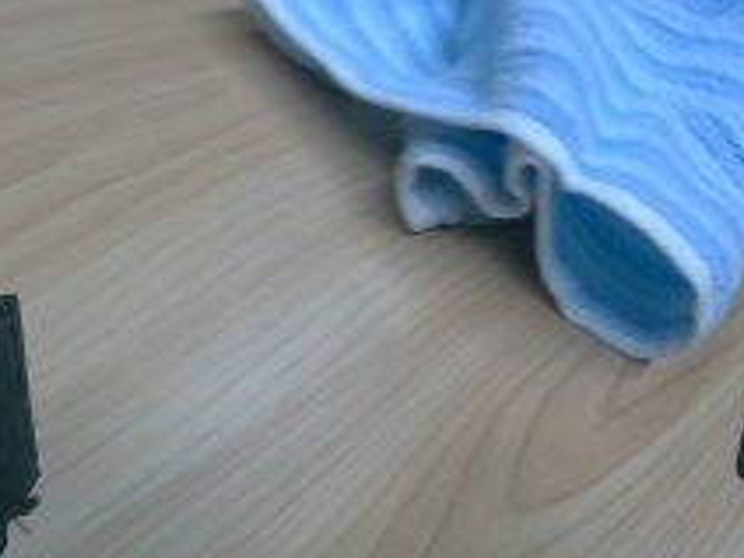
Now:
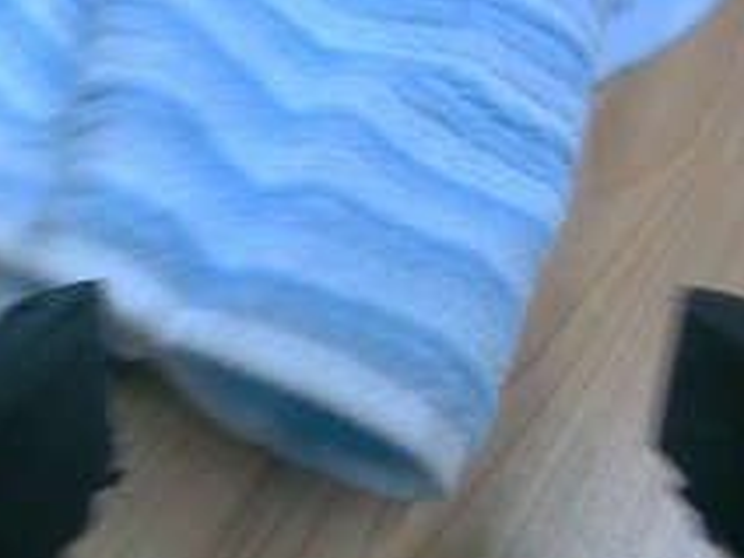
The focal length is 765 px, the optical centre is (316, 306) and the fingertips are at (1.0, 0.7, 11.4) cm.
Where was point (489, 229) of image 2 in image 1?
[734, 209]
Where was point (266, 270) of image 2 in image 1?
[622, 171]
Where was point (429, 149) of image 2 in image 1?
[697, 158]
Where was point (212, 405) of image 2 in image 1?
[537, 261]
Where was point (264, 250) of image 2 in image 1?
[619, 163]
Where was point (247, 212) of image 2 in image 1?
[605, 144]
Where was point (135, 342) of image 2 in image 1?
[536, 191]
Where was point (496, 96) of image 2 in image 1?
[741, 141]
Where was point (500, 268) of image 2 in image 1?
[742, 229]
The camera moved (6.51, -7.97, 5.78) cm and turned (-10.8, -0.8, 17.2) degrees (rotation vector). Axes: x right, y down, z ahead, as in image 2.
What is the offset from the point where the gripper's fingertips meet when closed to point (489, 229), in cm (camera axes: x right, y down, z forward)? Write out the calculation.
Same point in image 1: (734, 209)
Lens distortion: small
With the camera's turn undone = (734, 209) rotated by (10.8, 0.8, -17.2) degrees = (700, -74)
Shift in y = -74 - 229 = -303 px
Pixels from centre = -74 - 306 = -380 px
Depth = (focal length * move down - pixels from centre * move ahead) / shift = (765 * (-7.97) - (-380) * 5.78) / (-303) = (-6097.05 - (-2196.4)) / (-303) = -3900.65 / (-303) = 12.9 cm
Right of the camera = (x - centre x) * depth / focal length = (489 - 316) * 12.9 / 765 = 2.9 cm
Down from the camera = (y - centre y) * depth / focal length = (229 - 306) * 12.9 / 765 = -1.3 cm
Offset = (right, down, depth) - fingertips = (2.9, -1.3, 12.9) - (1.0, 0.7, 11.4) = (1.9, -2.0, 1.5) cm
Would closing now pinch that exact spot? no
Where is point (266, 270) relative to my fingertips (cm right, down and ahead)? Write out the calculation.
Same point in image 1: (622, 171)
Lens distortion: small
With the camera's turn undone = (622, 171) rotated by (10.8, 0.8, -17.2) degrees = (575, -79)
Shift in y = -79 - 270 = -349 px
Pixels from centre = -79 - 306 = -385 px
Depth = (focal length * move down - pixels from centre * move ahead) / shift = (765 * (-7.97) - (-385) * 5.78) / (-349) = (-6097.05 - (-2225.3)) / (-349) = -3871.75 / (-349) = 11.1 cm
Right of the camera = (x - centre x) * depth / focal length = (266 - 316) * 11.1 / 765 = -0.7 cm
Down from the camera = (y - centre y) * depth / focal length = (270 - 306) * 11.1 / 765 = -0.5 cm
Offset = (right, down, depth) - fingertips = (-0.7, -0.5, 11.1) - (1.0, 0.7, 11.4) = (-1.7, -1.2, -0.3) cm
Would closing now pinch that exact spot? maybe
